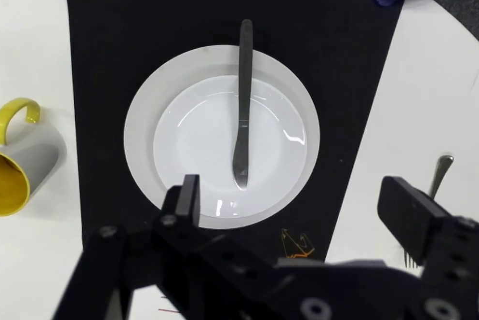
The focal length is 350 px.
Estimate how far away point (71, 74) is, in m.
0.40
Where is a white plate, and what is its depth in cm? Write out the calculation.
Position in the image: (201, 70)
Opposite edges: (135, 96), (309, 174)
Size in the image = sqrt((309 - 135)**2 + (174 - 96)**2) = 191 px
Actual size ~ 23.0 cm
Depth = focal length * actual size / size in the image = 350 * 23.0 / 191 = 42.1 cm
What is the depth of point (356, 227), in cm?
51.2
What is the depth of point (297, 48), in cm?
39.9
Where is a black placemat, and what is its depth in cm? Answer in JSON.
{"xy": [145, 16], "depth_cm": 37.9}
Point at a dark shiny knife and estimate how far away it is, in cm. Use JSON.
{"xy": [246, 41], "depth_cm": 36.0}
